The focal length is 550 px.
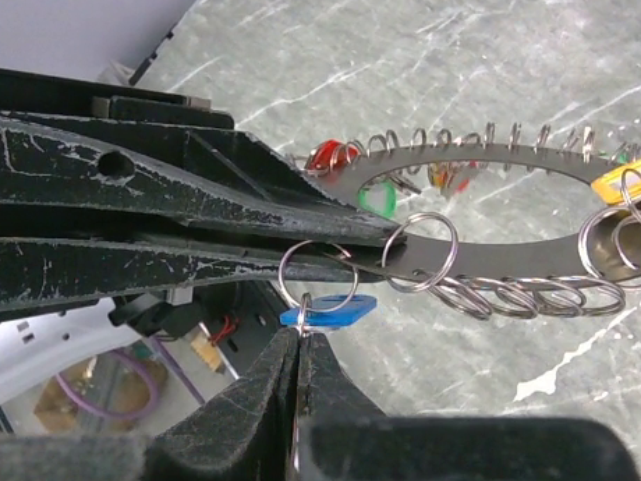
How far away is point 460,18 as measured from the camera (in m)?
0.48

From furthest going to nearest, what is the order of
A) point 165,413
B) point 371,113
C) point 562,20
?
point 165,413 > point 371,113 > point 562,20

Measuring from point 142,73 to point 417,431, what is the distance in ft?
2.19

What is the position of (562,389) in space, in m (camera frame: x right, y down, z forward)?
(0.190, 0.117, 0.420)

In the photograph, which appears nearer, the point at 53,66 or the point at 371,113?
the point at 371,113

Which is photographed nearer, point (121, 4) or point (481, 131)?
point (481, 131)

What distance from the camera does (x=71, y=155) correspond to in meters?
0.14

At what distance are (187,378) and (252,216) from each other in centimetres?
45.9

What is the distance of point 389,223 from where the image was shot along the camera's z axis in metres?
0.16

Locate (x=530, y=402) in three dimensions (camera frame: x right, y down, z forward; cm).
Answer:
(16.8, 12.9, 42.9)

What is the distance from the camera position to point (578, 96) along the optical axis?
436 millimetres

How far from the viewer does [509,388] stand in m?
0.44

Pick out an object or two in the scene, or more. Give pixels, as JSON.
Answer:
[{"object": "keyring", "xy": [523, 253]}]

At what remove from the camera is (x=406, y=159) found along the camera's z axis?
23.5 centimetres

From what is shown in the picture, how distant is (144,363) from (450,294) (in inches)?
19.92

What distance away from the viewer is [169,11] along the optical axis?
2.063 feet

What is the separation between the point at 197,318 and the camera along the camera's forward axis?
455 mm

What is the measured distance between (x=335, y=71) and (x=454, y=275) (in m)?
0.42
